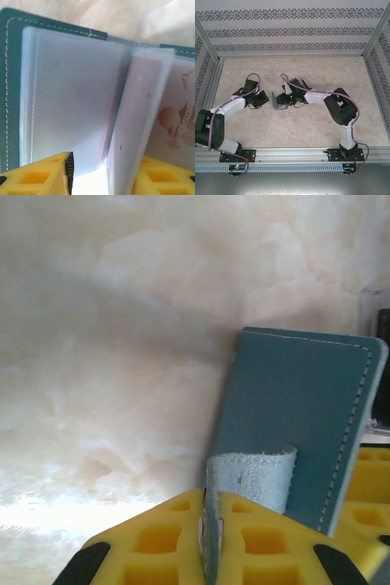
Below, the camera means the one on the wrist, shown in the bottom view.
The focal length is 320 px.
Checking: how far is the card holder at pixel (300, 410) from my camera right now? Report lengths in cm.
11.5 cm
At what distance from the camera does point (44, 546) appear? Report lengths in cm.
13.5 cm
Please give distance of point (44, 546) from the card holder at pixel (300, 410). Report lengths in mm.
118 mm
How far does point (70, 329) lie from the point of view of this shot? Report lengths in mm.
123 mm
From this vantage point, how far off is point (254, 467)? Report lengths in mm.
102 mm
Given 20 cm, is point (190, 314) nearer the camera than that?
yes
